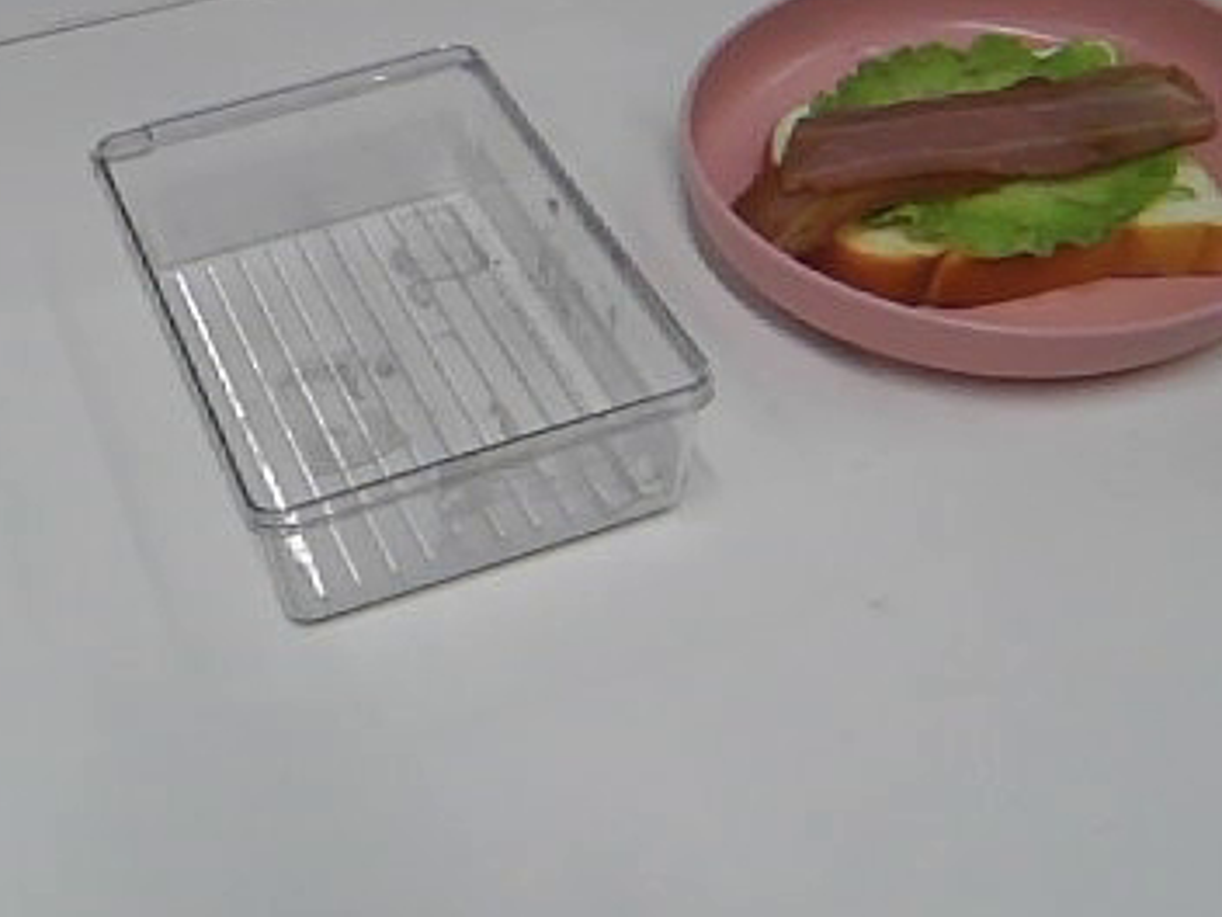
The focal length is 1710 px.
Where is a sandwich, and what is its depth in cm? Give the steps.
Position in the image: (1005, 164)
Endpoints: (737, 201), (1201, 141)
Size in pixels = √((1201 - 737)² + (201 - 141)²) = 468 px
True size ≈ 14.6 cm
Depth = focal length · true size / size in pixels = 1710 · 14.6 / 468 = 53.3 cm
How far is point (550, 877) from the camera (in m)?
0.42
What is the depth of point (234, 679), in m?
0.46
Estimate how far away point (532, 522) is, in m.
0.48
